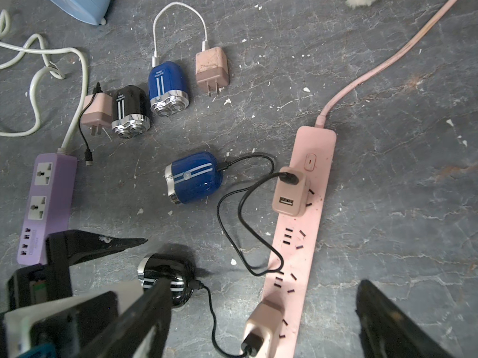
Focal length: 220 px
Operator: Should the hand be moved left or right to match up with the purple power strip at x=46, y=202?
Robot: left
Operator: I want to know how far the purple power strip at x=46, y=202 is from the camera. Measure in centimetres. Number only.
Robot: 33.1
